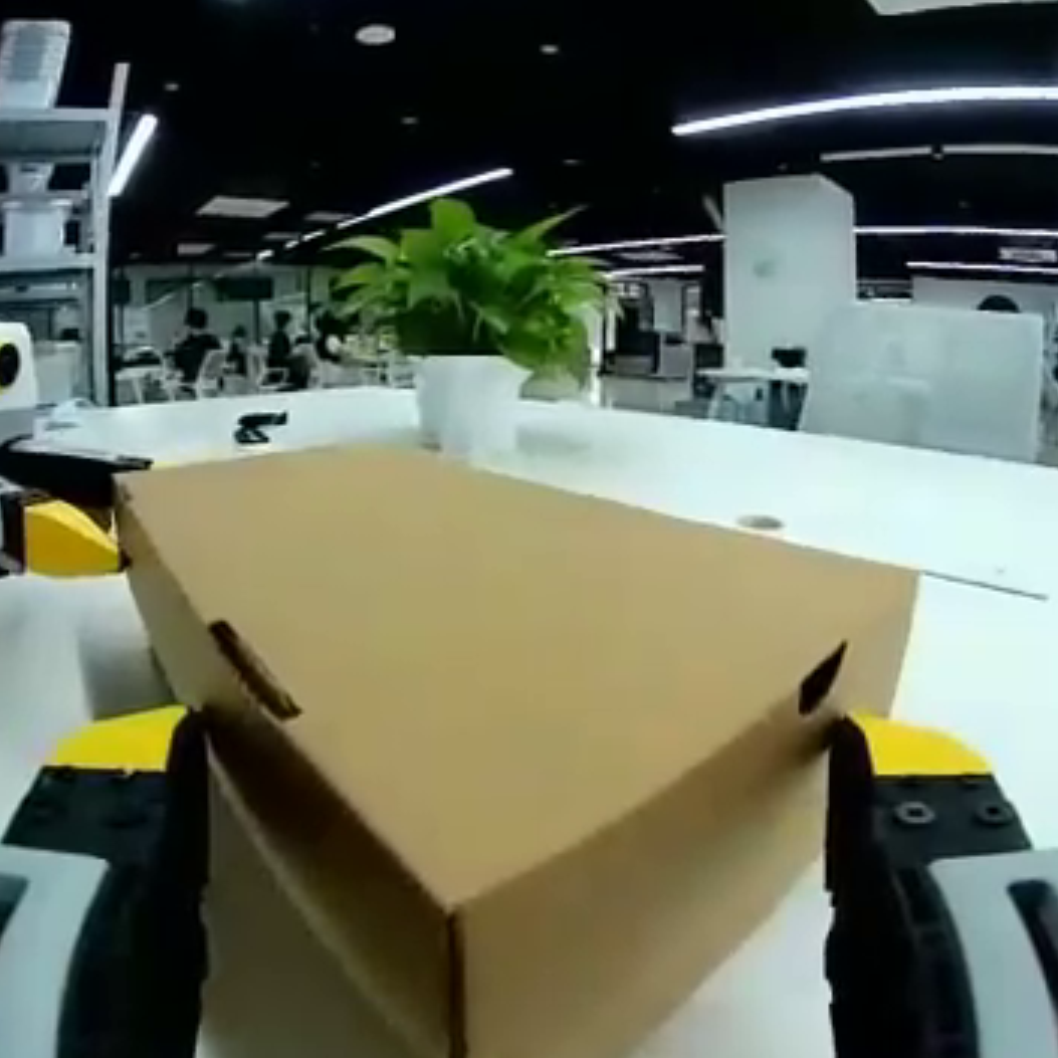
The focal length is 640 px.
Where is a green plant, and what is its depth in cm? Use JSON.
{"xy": [459, 287], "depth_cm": 77.7}
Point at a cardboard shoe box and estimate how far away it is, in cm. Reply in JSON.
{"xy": [519, 712], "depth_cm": 9.0}
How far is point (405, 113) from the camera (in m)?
4.025
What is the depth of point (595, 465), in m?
0.772
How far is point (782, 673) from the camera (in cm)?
9.7
